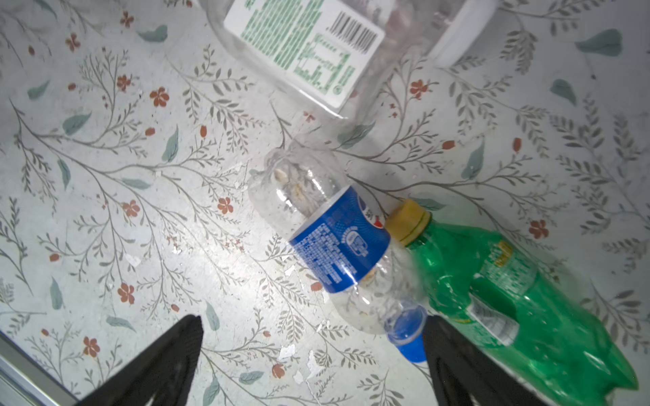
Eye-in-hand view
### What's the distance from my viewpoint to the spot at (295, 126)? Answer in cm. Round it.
19 centimeters from the camera.

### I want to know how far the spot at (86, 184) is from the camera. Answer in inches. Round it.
I'd estimate 8 inches.

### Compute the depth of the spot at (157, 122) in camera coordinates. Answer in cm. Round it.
20 centimeters from the camera.

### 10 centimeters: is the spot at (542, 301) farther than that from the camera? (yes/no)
Yes.

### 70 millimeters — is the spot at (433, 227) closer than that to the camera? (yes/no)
No.

